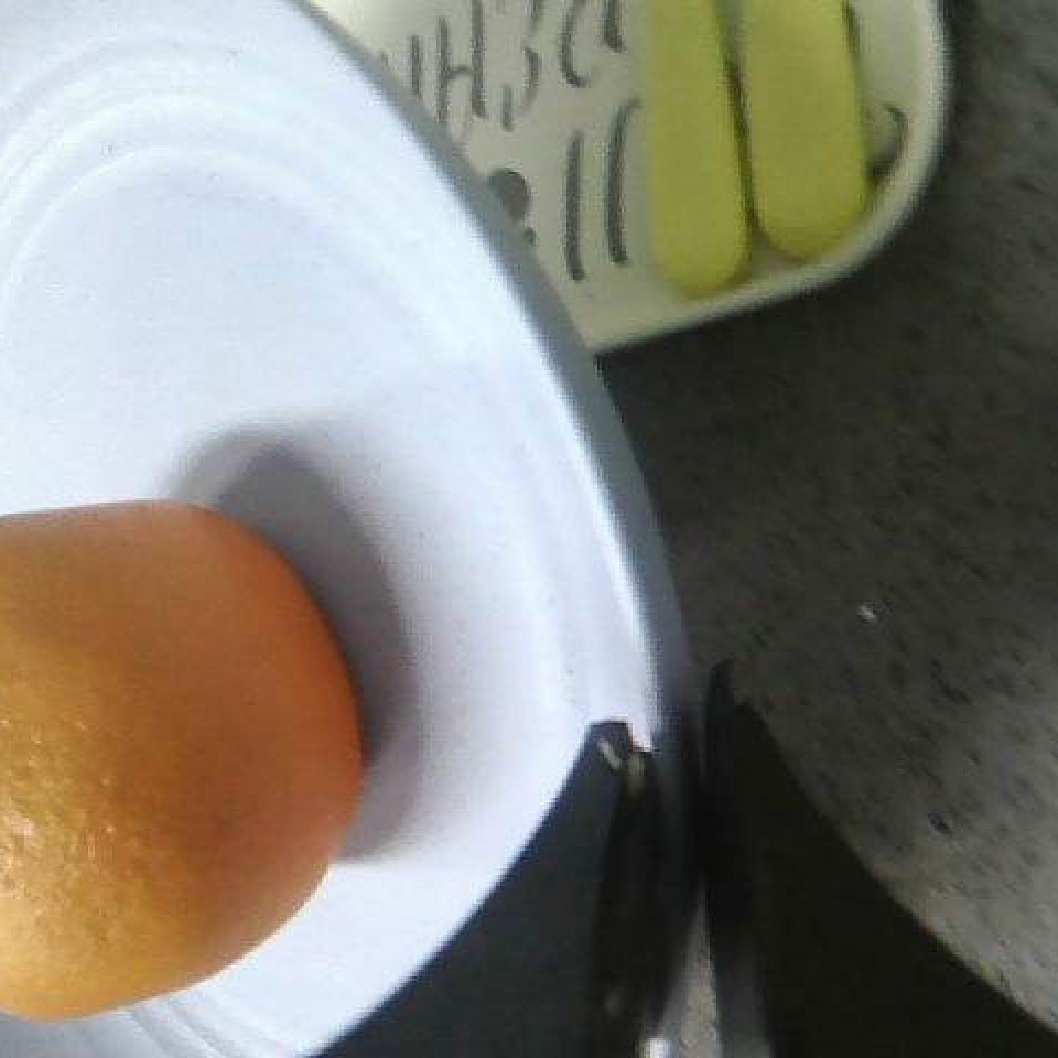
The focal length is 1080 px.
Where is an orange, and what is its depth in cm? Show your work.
Pixel: (162, 737)
Edge pixels: (159, 503), (159, 992)
Size in pixels = 992 - 503 = 489 px
True size ~ 7.1 cm
Depth = focal length * true size / size in pixels = 1080 * 7.1 / 489 = 15.7 cm
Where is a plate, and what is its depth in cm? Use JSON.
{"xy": [250, 298], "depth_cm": 17.6}
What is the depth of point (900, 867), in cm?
20.4
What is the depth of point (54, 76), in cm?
17.6
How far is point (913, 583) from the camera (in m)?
0.196
